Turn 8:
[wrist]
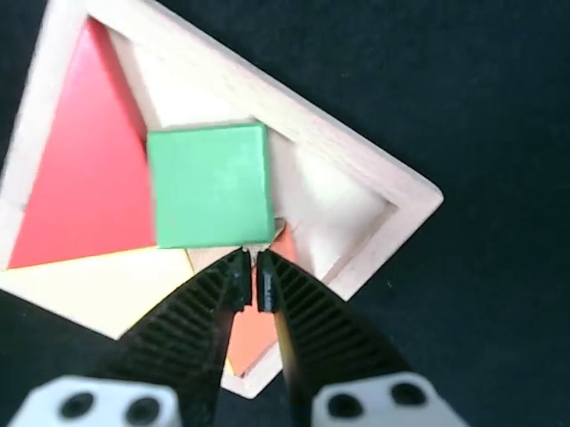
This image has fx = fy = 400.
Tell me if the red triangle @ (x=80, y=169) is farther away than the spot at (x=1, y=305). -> Nope
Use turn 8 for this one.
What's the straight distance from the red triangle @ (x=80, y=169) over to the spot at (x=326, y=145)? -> ~7.9 cm
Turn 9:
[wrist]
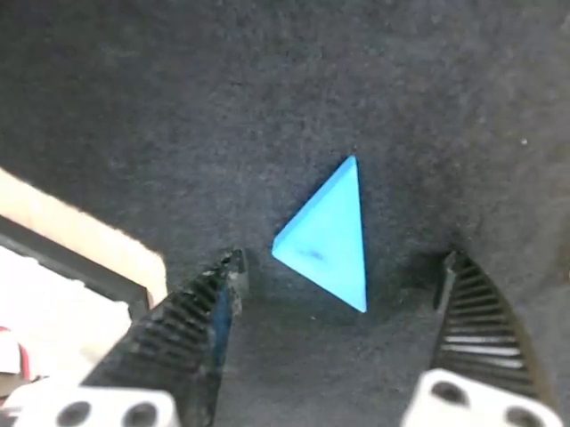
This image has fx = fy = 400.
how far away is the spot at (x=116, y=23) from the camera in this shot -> ~9.3 cm
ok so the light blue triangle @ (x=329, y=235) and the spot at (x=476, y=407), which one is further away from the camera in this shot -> The light blue triangle @ (x=329, y=235)
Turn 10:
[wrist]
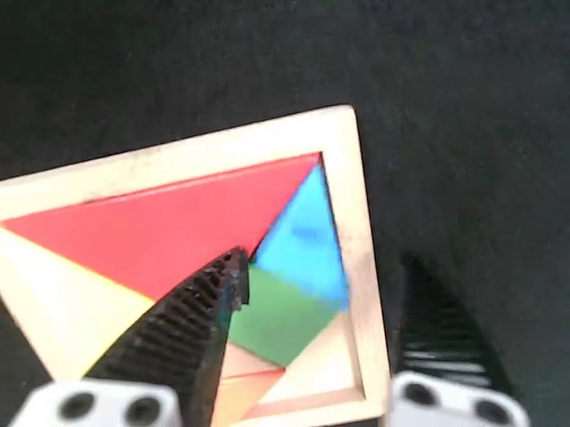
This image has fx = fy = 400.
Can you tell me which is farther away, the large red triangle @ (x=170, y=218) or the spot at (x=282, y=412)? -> The spot at (x=282, y=412)
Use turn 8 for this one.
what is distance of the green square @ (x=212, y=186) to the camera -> ~12.4 cm
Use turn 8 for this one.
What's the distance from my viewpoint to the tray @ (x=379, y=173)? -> ~12.7 cm
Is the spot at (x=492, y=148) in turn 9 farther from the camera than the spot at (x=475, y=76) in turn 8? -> Nope
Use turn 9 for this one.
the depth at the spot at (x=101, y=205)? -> ~11.8 cm
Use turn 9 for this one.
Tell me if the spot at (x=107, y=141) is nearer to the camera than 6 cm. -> Nope
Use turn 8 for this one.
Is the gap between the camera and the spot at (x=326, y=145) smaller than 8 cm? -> Nope
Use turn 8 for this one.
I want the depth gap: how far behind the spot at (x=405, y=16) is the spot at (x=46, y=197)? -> ~2.1 cm
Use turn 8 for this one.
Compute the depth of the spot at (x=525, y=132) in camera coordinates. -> ~12.5 cm
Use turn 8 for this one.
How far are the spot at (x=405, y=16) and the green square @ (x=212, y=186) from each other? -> ~7.4 cm
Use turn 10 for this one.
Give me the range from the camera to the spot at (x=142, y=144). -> ~12.0 cm
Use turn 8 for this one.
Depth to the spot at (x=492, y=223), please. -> ~13.9 cm
